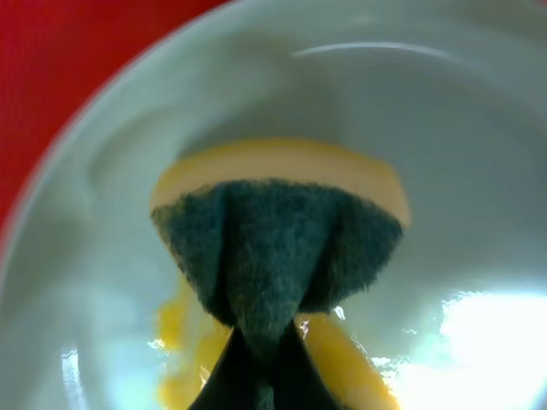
Quick check: width of the sponge at <282, 210>?
58 mm
Estimate how far from the lens the red tray at <8, 60> is.
88 mm
At what distance from the camera does the white plate at <468, 89> appear?
99 mm
